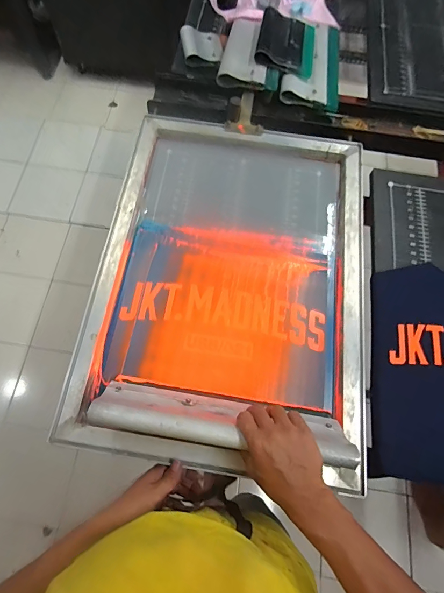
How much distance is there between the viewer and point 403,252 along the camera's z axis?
69.1cm

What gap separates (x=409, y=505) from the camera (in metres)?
1.220

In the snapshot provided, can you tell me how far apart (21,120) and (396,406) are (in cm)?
202.8

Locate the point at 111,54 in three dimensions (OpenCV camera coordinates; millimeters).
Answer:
(-535, -1163, 1671)

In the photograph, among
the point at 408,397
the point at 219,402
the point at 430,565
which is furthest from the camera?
the point at 430,565

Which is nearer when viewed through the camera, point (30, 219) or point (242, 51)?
point (242, 51)

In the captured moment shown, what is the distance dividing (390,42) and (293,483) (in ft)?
3.474

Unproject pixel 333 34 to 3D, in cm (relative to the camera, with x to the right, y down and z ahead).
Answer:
(26.9, -64.0, 88.7)

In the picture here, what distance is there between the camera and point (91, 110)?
1.811m

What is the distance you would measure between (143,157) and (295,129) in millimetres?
326

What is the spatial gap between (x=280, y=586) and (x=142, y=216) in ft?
1.931

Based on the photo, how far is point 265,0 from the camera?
2.959ft

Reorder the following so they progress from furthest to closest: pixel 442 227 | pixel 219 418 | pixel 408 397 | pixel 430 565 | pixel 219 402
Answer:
1. pixel 430 565
2. pixel 442 227
3. pixel 408 397
4. pixel 219 402
5. pixel 219 418

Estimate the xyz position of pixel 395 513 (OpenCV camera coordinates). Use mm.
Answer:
(587, 739, 1220)

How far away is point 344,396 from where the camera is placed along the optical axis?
21.89 inches

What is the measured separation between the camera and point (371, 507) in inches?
49.01

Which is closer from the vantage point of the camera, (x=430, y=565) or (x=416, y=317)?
(x=416, y=317)

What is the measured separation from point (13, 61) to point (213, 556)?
2.283 m

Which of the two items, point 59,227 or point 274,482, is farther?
point 59,227

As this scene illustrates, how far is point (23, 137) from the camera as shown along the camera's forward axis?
171.0 centimetres

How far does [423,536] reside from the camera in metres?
1.182

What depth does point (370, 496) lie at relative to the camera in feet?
4.086

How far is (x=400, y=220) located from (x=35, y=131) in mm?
1770
